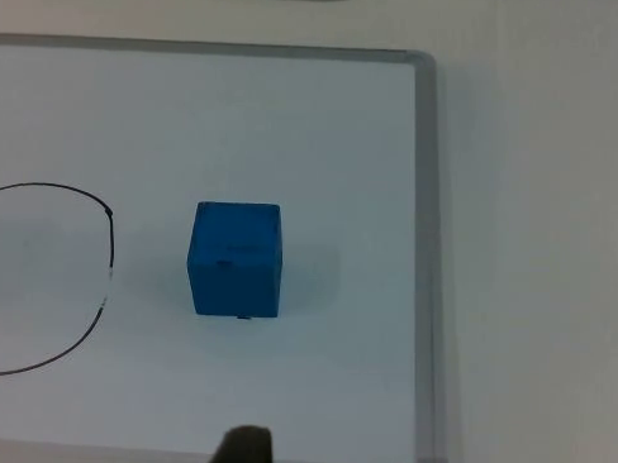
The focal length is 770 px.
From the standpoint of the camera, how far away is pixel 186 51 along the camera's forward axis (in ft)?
2.15

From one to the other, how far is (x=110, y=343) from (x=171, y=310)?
0.04m

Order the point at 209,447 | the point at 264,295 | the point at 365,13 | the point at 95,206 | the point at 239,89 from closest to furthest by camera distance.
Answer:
the point at 209,447, the point at 264,295, the point at 95,206, the point at 239,89, the point at 365,13

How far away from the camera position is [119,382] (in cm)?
43.4

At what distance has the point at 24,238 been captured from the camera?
1.679ft

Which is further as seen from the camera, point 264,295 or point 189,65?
point 189,65

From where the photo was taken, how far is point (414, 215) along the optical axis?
522mm

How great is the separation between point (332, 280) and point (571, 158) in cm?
21.2

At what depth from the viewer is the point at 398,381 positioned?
1.415ft

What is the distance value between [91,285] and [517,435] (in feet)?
0.88

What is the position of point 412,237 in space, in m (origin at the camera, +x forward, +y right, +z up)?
(0.507, 0.068, -0.004)

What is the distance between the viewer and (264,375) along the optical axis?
1.427 feet

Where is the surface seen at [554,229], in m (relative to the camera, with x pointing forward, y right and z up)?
(0.520, 0.164, 0.001)

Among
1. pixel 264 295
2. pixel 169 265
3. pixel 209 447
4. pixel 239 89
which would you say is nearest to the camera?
pixel 209 447

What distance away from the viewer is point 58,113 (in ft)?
1.97

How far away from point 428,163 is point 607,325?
16.8 cm

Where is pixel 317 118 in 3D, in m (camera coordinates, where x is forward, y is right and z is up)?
(0.592, 0.006, 0.086)

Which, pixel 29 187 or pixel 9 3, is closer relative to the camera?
pixel 29 187

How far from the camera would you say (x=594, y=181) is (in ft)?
1.81

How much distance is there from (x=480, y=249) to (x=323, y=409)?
16.1cm

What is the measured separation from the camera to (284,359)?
1.451ft

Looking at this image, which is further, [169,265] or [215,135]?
[215,135]

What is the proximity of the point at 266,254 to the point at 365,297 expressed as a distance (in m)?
0.08
